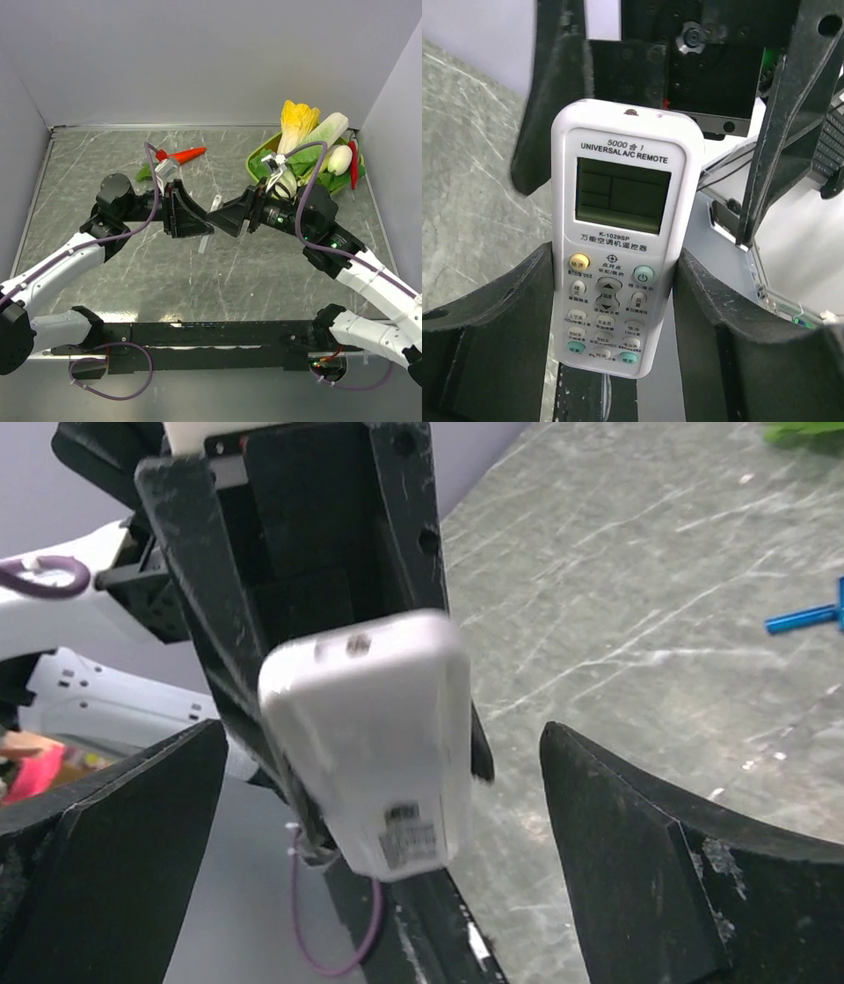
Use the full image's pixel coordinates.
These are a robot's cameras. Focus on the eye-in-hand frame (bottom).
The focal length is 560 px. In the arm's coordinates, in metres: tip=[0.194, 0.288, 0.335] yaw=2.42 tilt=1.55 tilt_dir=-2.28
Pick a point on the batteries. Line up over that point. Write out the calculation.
Batteries: at (800, 622)
Where the gripper would land: (381, 733)
Error right in the image ≈ 0.112 m
Error up in the image ≈ 0.195 m
Image right, in the arm's axes = (cos(yaw), sin(yaw)) = (cos(2.42), sin(2.42)) = (-0.751, 0.661)
Image up, in the arm's axes = (-sin(yaw), cos(yaw)) = (-0.661, -0.751)
Move = error right × image right + error up × image up = 0.112 × (-0.751, 0.661) + 0.195 × (-0.661, -0.751) = (-0.213, -0.072) m
Target = tip + move = (0.194, 0.288) + (-0.213, -0.072) = (-0.019, 0.216) m
Distance to move = √((-0.213)² + (-0.072)²) = 0.225 m
Lined up already (within 0.02 m)? 0.225 ≥ 0.02, so no
